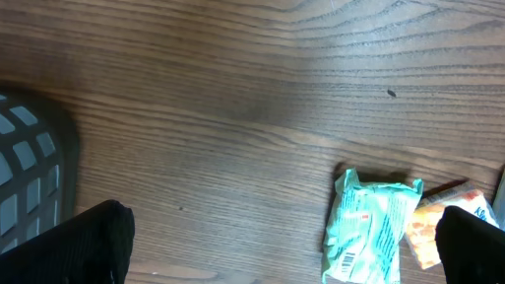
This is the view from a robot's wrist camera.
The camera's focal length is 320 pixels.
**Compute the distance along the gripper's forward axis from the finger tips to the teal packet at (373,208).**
13.4 centimeters

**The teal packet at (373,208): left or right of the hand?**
right

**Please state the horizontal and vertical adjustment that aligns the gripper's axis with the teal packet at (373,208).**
7.8 centimeters to the right and 12.3 centimeters down

